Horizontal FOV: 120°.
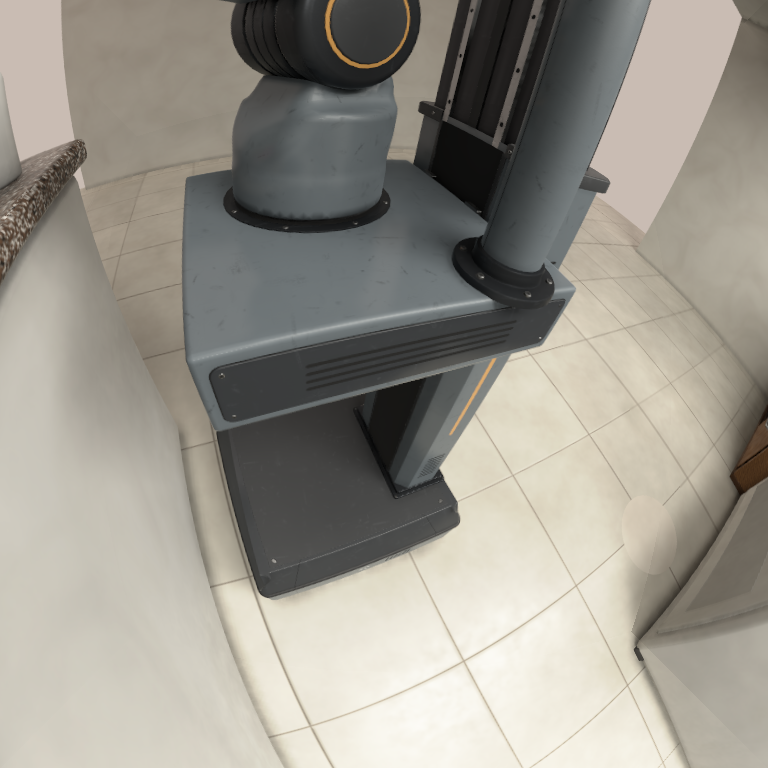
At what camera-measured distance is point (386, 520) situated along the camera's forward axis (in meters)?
0.778

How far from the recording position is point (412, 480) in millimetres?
781

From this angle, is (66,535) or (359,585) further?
(359,585)

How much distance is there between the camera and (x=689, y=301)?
2.444 metres

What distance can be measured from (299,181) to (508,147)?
0.649ft

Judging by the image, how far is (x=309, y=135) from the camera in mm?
216

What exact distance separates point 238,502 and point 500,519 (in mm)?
788

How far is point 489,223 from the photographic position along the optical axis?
247mm

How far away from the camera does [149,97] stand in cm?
187.8

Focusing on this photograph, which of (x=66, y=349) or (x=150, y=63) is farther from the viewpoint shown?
(x=150, y=63)

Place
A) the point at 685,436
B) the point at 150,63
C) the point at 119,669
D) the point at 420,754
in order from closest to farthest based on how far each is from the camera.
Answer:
the point at 119,669 < the point at 420,754 < the point at 685,436 < the point at 150,63

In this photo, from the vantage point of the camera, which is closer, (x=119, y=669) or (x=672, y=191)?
(x=119, y=669)

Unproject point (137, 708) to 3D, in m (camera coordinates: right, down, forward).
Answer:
(-0.281, 0.369, 0.229)

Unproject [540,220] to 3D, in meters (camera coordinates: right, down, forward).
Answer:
(0.106, -0.110, 0.215)

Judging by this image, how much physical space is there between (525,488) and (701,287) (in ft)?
9.337

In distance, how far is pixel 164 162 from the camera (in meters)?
2.402

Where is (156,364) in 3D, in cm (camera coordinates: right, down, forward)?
(-87.9, -7.5, 122.6)

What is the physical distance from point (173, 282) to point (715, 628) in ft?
8.052

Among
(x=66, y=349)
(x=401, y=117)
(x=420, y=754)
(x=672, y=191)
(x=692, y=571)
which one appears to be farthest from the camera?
(x=401, y=117)

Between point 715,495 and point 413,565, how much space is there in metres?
1.593

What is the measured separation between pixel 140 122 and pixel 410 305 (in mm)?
3432

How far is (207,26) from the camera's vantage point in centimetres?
161.8

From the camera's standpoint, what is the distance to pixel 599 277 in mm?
2240
